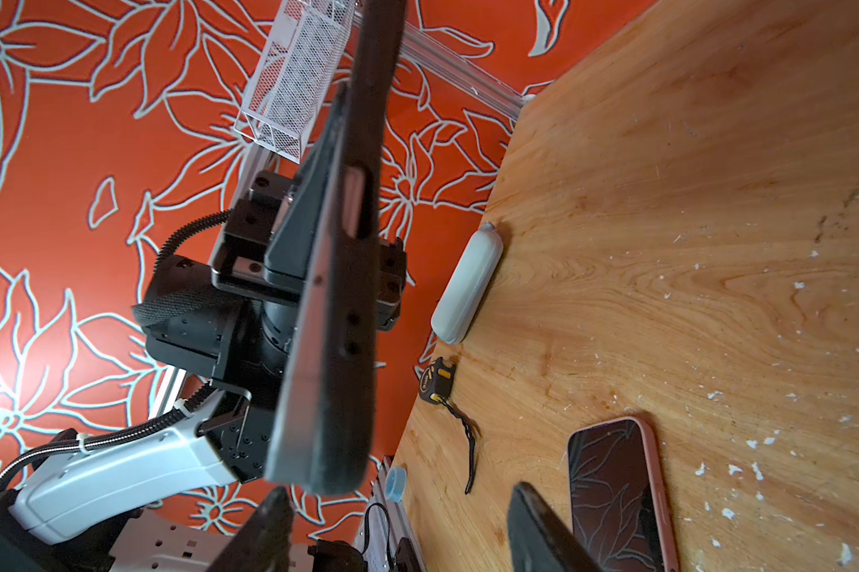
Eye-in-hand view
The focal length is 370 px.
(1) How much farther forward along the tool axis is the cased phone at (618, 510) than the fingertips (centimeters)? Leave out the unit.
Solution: 10.4
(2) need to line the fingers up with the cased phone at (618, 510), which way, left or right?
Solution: right
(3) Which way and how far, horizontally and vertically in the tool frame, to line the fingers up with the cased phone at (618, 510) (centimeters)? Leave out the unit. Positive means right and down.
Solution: (14.8, 15.1)
